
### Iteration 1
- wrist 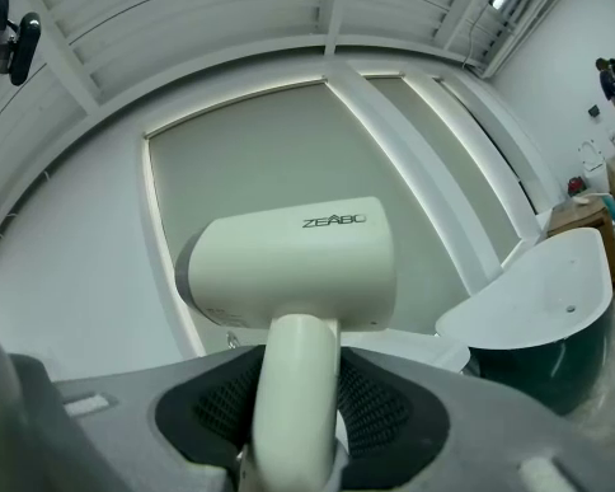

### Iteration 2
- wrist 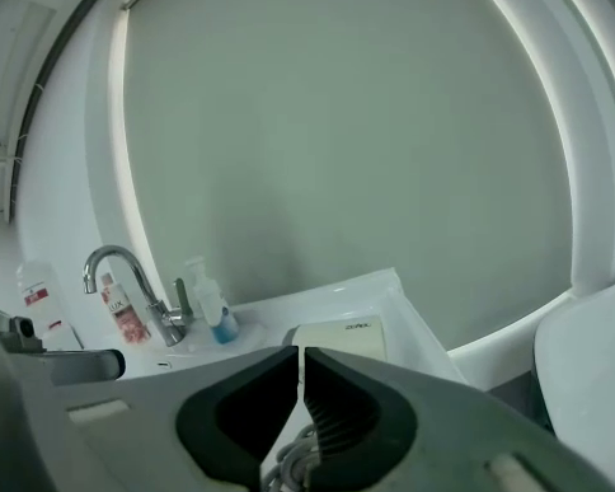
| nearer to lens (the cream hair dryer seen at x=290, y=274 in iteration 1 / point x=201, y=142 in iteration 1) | The cream hair dryer seen at x=290, y=274 in iteration 1. |
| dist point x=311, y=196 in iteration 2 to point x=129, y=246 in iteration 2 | 0.668 meters. |
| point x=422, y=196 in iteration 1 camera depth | 1.104 meters. |
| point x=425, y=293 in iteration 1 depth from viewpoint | 0.978 meters. |
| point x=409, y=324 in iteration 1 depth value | 0.923 meters. |
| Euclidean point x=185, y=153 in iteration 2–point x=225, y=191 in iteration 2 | 0.201 meters. |
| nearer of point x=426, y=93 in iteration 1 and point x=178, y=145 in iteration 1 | Point x=178, y=145 in iteration 1. |
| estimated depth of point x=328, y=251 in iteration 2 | 0.482 meters. |
